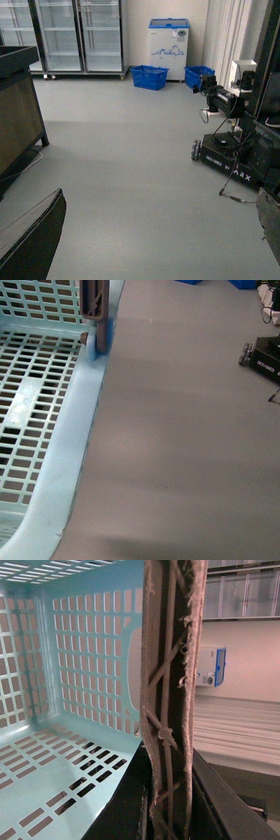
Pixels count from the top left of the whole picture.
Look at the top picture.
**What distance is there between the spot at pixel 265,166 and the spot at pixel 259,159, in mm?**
48 millimeters.

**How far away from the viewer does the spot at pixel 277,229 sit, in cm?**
8.6 centimeters.

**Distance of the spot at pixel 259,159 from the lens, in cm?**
116.9 centimeters.

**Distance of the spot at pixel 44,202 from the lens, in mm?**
82 millimeters.

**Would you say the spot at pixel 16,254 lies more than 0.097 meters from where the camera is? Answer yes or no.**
No.

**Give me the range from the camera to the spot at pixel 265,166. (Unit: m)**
1.135 meters.

